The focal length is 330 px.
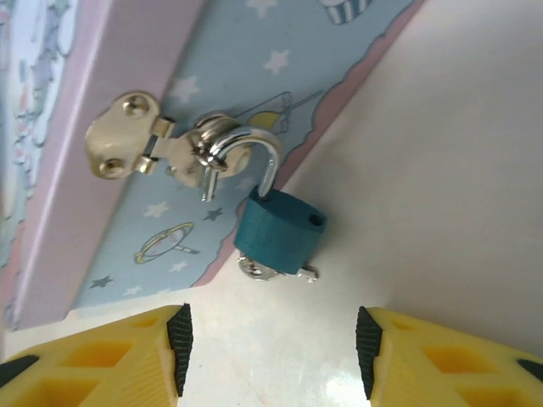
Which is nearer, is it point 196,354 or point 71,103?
point 71,103

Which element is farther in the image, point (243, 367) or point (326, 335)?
point (243, 367)

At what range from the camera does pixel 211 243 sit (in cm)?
12.9

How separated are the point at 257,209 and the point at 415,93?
55 millimetres

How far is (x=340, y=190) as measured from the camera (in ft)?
0.351

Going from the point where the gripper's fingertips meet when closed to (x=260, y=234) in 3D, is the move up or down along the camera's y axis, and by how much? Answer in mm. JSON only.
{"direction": "up", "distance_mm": 24}

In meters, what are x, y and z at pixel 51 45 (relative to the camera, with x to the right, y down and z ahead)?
(-0.046, -0.034, 0.070)

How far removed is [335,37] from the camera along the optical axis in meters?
0.084

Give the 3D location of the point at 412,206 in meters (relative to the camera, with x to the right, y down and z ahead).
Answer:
(0.039, 0.001, 0.091)

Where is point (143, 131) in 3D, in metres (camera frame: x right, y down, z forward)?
(-0.027, -0.016, 0.071)

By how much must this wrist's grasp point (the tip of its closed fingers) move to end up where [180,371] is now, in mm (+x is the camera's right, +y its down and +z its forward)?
(-25, 10, -8)

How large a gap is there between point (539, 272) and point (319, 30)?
74 millimetres

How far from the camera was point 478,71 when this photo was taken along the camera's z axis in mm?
81

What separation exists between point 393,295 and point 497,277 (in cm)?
2.7

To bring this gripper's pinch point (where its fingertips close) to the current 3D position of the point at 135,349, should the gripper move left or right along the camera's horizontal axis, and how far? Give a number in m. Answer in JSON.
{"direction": "left", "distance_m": 0.029}

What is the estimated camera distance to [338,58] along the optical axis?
0.292 feet

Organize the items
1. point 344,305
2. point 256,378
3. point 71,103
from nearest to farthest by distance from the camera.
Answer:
point 71,103
point 344,305
point 256,378

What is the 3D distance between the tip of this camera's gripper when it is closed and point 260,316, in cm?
3.8

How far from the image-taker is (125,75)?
6.1 centimetres

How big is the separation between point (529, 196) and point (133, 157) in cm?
8.9

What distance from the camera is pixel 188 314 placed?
94mm

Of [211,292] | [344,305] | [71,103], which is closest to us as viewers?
[71,103]

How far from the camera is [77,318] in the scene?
0.281 meters

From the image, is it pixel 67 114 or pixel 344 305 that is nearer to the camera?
pixel 67 114

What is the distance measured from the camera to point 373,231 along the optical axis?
0.099 m

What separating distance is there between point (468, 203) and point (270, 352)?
0.087 meters
